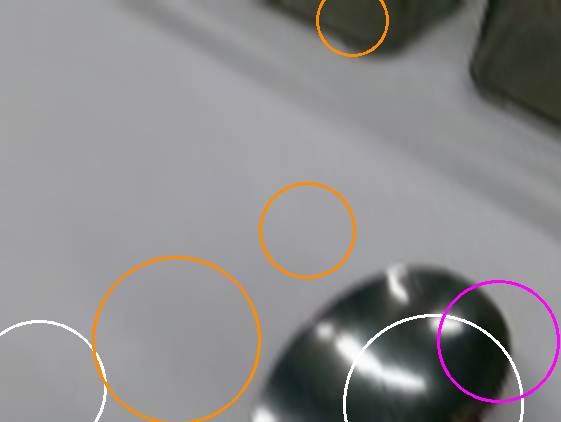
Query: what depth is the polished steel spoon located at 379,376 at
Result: About 14.9 centimeters.
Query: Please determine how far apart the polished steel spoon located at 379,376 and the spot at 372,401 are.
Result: They're about 0.5 centimeters apart.
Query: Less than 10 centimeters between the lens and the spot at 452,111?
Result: no
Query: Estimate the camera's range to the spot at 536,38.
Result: Approximately 20.6 centimeters.
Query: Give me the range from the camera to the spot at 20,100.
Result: That's 22.0 centimeters.
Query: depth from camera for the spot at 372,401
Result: Approximately 14.8 centimeters.
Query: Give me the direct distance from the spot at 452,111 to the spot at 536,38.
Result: My estimate is 2.8 centimeters.
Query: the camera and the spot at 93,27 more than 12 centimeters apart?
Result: yes
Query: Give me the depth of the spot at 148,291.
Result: Approximately 17.5 centimeters.
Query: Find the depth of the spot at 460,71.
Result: Roughly 23.5 centimeters from the viewpoint.
